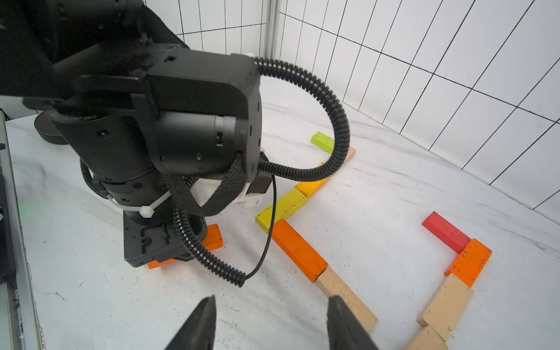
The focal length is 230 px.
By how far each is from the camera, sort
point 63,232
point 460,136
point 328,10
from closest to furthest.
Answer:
1. point 63,232
2. point 460,136
3. point 328,10

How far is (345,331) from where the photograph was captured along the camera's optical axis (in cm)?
7.4

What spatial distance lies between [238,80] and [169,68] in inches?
1.49

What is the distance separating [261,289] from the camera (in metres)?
0.287

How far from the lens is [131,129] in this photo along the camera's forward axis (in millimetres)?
145

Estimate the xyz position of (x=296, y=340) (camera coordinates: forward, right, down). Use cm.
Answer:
(25.5, 1.8, 17.2)

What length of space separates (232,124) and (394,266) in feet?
1.045

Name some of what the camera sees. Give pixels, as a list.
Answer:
- wooden block (346, 296)

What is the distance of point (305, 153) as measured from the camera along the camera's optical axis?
490mm

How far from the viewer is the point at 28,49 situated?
3.72 inches

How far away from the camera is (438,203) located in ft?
1.421

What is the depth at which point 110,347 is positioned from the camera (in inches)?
9.01

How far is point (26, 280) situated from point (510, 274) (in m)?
0.646

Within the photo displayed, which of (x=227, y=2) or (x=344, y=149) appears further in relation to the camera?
(x=227, y=2)

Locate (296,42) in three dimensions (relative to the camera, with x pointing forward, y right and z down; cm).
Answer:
(74.5, 5.1, -39.5)

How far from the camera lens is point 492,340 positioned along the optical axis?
0.925ft

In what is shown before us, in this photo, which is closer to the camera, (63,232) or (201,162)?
(201,162)

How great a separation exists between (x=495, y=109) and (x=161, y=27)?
58.5 cm
